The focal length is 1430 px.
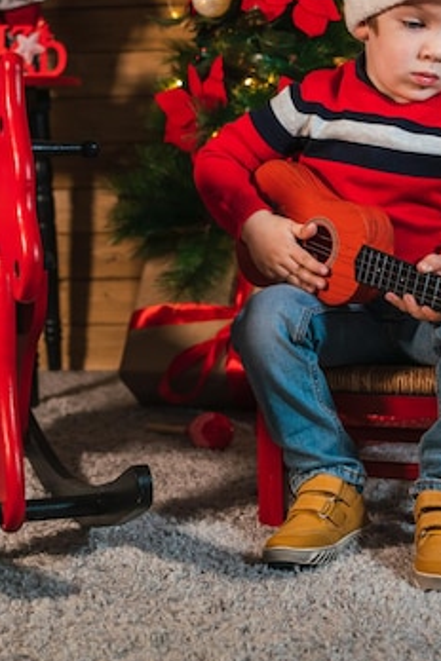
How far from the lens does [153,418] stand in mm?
2551

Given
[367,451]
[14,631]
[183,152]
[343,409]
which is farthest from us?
[183,152]

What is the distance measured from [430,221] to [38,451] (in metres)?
0.63

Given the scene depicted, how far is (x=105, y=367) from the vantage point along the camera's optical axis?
3184 millimetres

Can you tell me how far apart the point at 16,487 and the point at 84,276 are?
162 centimetres

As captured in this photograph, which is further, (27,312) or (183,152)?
(183,152)

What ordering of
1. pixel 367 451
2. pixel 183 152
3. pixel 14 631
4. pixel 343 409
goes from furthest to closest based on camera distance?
pixel 183 152, pixel 367 451, pixel 343 409, pixel 14 631

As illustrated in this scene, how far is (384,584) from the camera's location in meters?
1.60

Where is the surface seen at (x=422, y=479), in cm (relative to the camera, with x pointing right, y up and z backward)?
(24, -18, -170)

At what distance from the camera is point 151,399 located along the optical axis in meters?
2.64

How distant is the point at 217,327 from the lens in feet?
8.44

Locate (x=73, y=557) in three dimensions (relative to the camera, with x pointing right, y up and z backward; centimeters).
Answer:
(-17, -27, -170)

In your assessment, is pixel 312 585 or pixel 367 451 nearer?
pixel 312 585

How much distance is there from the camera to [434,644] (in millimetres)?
1430

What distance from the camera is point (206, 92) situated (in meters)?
2.59

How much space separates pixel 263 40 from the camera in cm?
258

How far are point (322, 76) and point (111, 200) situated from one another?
4.22 ft

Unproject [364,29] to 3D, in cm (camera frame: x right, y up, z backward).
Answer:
(19, 40, -188)

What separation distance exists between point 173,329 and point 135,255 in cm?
32

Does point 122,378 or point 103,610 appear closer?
point 103,610

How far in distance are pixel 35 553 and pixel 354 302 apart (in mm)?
490

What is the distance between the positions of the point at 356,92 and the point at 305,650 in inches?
30.0

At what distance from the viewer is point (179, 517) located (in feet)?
6.15
